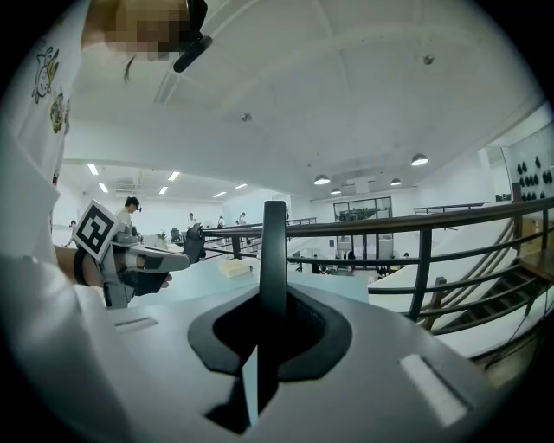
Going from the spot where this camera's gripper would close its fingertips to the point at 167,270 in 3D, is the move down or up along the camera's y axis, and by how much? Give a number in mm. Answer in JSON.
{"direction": "down", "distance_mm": 27}

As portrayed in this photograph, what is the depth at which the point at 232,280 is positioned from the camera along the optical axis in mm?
658

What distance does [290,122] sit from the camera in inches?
106.60

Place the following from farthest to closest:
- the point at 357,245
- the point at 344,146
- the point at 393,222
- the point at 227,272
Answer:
the point at 357,245 > the point at 344,146 > the point at 227,272 > the point at 393,222

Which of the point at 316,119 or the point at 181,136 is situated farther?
the point at 316,119

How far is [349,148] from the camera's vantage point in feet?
12.38

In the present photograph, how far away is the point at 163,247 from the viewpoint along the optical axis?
148.9 centimetres

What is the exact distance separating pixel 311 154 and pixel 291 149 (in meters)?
0.79

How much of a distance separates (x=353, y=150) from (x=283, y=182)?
9.090 ft

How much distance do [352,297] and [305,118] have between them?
3526 millimetres

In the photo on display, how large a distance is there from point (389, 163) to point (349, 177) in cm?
185.6

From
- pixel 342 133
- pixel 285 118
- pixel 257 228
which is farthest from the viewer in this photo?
pixel 342 133

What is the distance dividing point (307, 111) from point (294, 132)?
0.71 meters

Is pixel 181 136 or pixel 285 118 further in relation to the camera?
pixel 285 118

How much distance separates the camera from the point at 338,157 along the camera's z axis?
13.996ft

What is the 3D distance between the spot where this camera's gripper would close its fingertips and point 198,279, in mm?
790

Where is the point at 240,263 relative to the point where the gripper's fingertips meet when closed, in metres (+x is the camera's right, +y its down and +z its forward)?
(-0.231, 0.240, 0.728)

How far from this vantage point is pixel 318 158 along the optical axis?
434.8 centimetres

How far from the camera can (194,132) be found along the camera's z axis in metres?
2.01

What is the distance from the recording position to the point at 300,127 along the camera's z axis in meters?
2.91

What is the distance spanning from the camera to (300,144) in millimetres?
3543

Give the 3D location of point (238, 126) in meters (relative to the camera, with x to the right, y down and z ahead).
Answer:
(-0.863, -2.148, 2.595)

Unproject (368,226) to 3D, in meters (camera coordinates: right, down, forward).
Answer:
(0.473, 0.034, 0.590)

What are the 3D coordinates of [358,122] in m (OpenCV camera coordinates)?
(2.223, -2.613, 2.684)

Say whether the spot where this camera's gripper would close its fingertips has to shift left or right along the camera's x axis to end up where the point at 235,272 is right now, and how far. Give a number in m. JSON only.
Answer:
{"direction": "left", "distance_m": 0.226}

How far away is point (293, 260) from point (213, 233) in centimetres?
98.3

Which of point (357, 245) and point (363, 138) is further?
point (357, 245)
